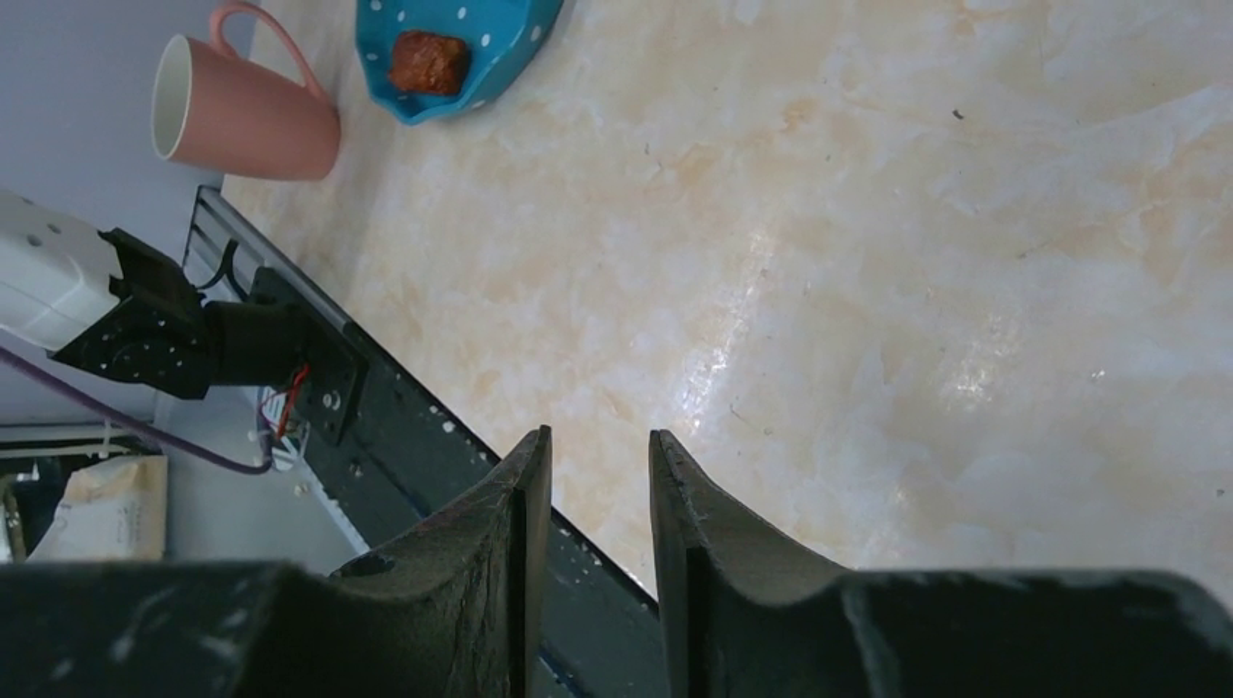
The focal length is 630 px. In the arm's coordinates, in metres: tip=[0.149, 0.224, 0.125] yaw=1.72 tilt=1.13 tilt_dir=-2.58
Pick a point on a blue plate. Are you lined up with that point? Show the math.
Blue plate: at (502, 28)
Spot straight below the gripper: (801, 434)
Gap right in the picture ~ -0.156 m
Gap up in the picture ~ 0.219 m
Picture right, in the arm's axes = (cos(yaw), sin(yaw)) = (cos(1.72), sin(1.72)) = (-0.149, 0.989)
Picture up, in the arm's axes = (-sin(yaw), cos(yaw)) = (-0.989, -0.149)
Move = gap right * picture right + gap up * picture up = -0.156 * (-0.149, 0.989) + 0.219 * (-0.989, -0.149) = (-0.193, -0.187) m
Goal = tip + move = (0.149, 0.224) + (-0.193, -0.187) = (-0.044, 0.037) m
Length of the move = sqrt((-0.193)**2 + (-0.187)**2) = 0.269 m
Lined up (within 0.02 m)? 0.269 >= 0.02, so no
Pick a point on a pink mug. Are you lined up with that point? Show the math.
Pink mug: at (242, 122)
Spot straight below the gripper: (801, 434)
Gap right in the picture ~ -0.349 m
Gap up in the picture ~ 0.201 m
Picture right, in the arm's axes = (cos(yaw), sin(yaw)) = (cos(1.72), sin(1.72)) = (-0.149, 0.989)
Picture up, in the arm's axes = (-sin(yaw), cos(yaw)) = (-0.989, -0.149)
Move = gap right * picture right + gap up * picture up = -0.349 * (-0.149, 0.989) + 0.201 * (-0.989, -0.149) = (-0.147, -0.375) m
Goal = tip + move = (0.149, 0.224) + (-0.147, -0.375) = (0.002, -0.151) m
Length of the move = sqrt((-0.147)**2 + (-0.375)**2) = 0.403 m
Lined up (within 0.02 m)? 0.403 >= 0.02, so no
